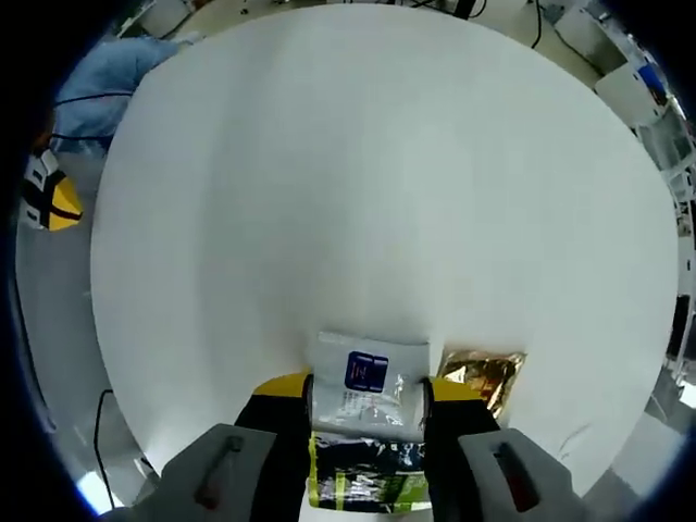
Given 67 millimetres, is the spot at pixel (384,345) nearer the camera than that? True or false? false
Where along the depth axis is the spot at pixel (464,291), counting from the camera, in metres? 0.121 metres
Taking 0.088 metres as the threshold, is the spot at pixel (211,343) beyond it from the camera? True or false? true
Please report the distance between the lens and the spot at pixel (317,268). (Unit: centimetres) 12.0 centimetres
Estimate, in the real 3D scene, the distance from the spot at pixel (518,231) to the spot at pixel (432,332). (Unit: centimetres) 8.3 centimetres
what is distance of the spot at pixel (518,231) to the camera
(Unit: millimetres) 119 millimetres
